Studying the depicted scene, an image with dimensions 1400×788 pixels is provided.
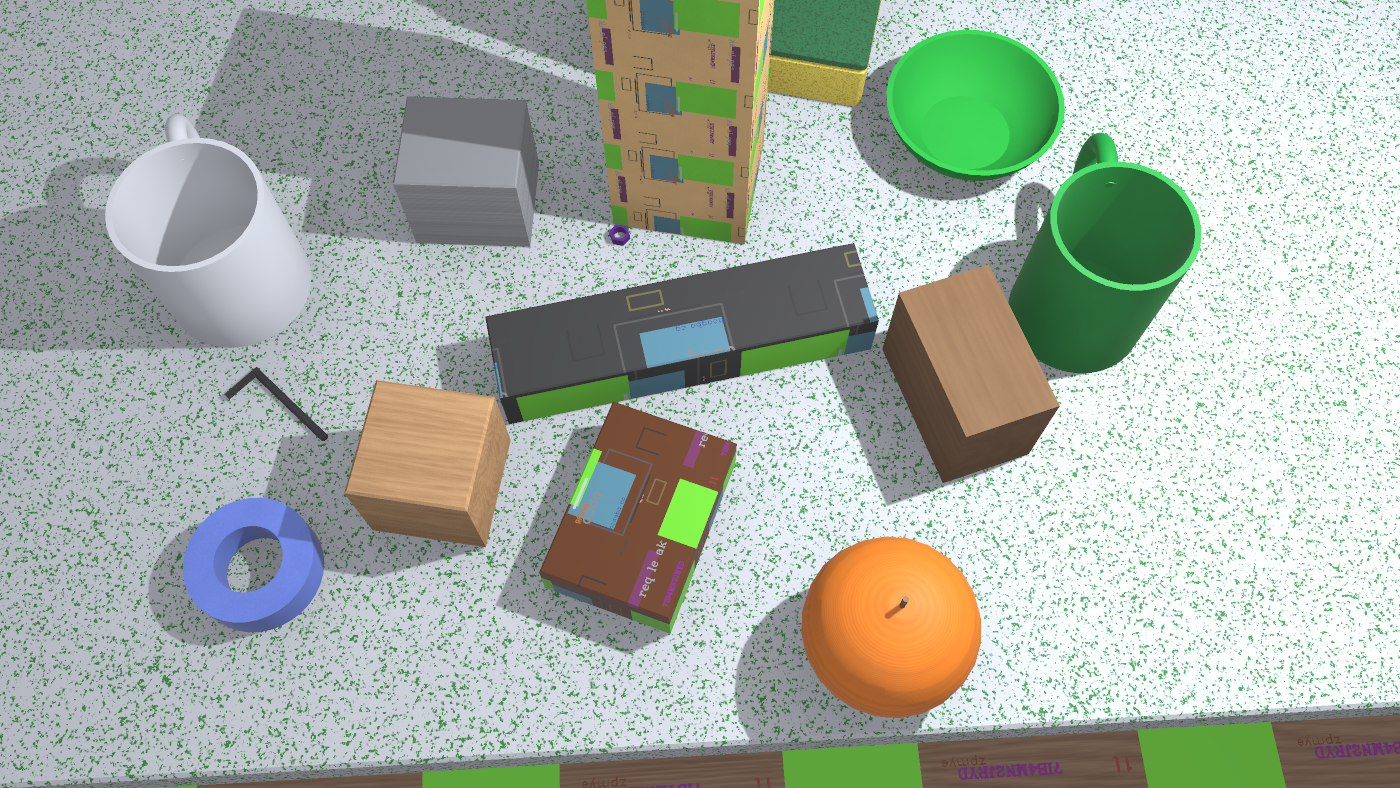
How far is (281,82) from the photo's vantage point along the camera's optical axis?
2.377 ft

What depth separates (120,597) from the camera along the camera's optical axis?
0.604 m

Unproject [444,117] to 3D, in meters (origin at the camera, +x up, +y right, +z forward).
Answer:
(0.140, -0.129, 0.644)

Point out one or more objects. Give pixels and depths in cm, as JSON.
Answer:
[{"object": "mug", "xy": [199, 221], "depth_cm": 66.6}, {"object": "box", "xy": [681, 333], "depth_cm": 62.1}]

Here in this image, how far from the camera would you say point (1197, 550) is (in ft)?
2.008

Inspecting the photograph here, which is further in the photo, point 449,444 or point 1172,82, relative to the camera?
point 1172,82

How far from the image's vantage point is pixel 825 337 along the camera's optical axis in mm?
629

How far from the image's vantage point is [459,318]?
66.3cm

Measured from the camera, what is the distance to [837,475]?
0.628 meters

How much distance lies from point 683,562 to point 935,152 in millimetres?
277

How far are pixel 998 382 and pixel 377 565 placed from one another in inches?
12.00

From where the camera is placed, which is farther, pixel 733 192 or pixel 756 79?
pixel 733 192

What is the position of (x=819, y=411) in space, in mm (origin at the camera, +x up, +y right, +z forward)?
(-9, 60, 642)

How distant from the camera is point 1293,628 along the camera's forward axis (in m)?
0.597

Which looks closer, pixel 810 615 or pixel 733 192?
pixel 810 615

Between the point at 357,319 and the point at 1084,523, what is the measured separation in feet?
1.252

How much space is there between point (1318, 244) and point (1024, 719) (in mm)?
309

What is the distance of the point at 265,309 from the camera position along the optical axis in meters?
0.638
